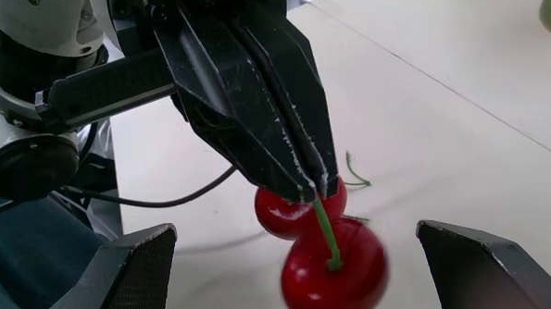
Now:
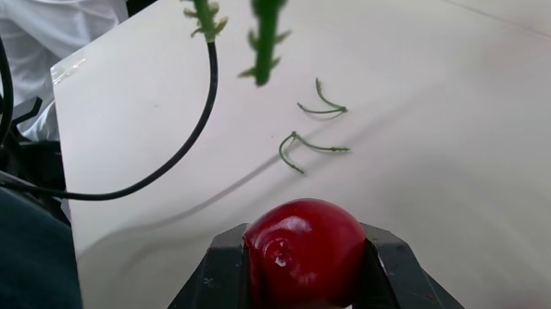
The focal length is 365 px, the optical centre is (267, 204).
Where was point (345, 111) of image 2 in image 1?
[369, 185]
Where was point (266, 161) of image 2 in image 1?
hidden
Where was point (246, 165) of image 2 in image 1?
hidden
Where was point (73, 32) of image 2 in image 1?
hidden
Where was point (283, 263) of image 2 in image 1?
moved
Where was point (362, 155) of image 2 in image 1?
[379, 226]
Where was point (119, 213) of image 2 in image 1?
hidden
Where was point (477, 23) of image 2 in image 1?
[485, 125]
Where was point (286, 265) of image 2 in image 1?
moved
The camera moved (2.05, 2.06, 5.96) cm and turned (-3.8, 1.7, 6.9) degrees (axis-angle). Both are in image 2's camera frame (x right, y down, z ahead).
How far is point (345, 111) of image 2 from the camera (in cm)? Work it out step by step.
In image 1: (369, 185)
Lens distortion: small
Corrected for the turn = (369, 185) rotated by (3.8, -1.7, -6.9) degrees = (354, 149)
Parallax in y = 149 - 111 = 38 px
Pixels from centre = 149 - 204 = -55 px
Depth = (focal length × move down - pixels from centre × move ahead) / parallax = (365 × 2.06 - (-55) × 5.96) / 38 = (751.9 - (-327.8)) / 38 = 1079.7 / 38 = 28.4 cm
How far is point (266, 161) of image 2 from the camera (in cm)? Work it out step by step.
In image 1: hidden, so can't triangulate
Depth by eye ≈ 28.0 cm
